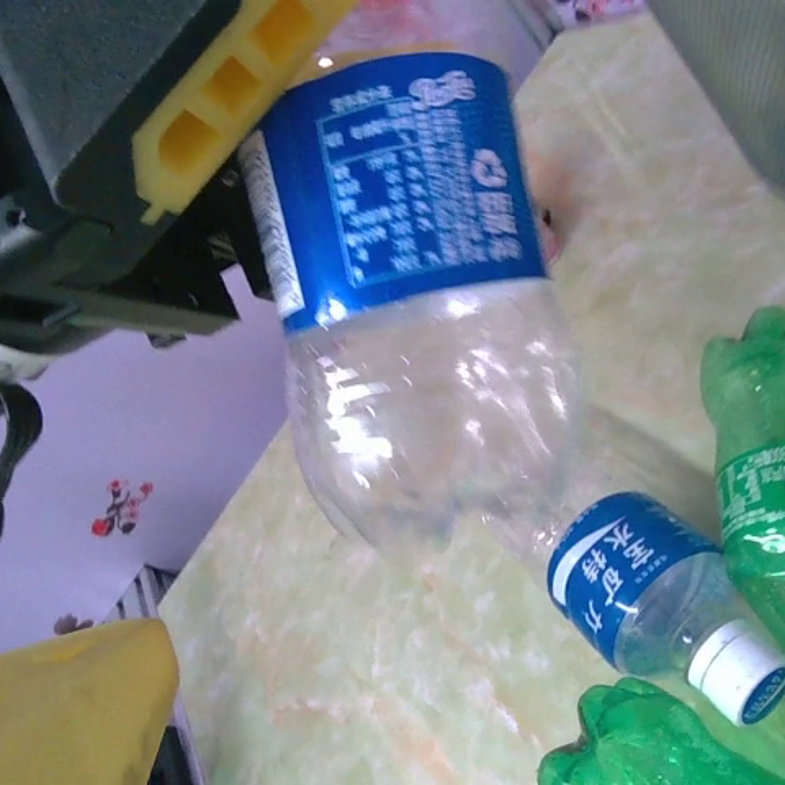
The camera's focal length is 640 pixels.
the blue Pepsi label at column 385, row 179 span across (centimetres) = 5.2
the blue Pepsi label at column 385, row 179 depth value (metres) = 0.109
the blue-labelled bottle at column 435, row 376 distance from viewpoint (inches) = 4.5
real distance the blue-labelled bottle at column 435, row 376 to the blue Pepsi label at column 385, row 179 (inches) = 1.4
